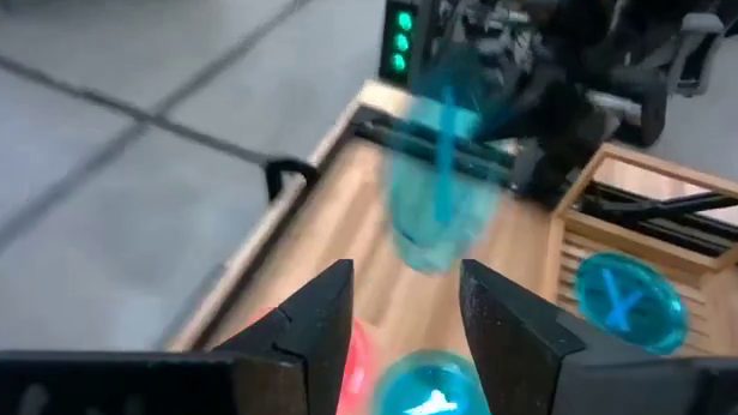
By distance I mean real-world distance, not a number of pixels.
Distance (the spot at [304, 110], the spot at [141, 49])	3.9 feet.
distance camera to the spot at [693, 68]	5.3 feet.
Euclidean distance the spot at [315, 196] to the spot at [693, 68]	6.1 feet.
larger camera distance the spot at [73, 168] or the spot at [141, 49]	The spot at [141, 49].
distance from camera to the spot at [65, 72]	7.3 feet.
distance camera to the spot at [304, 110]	7.1 feet.
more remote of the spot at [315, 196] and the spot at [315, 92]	The spot at [315, 92].
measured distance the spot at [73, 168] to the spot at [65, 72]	2.7 feet.
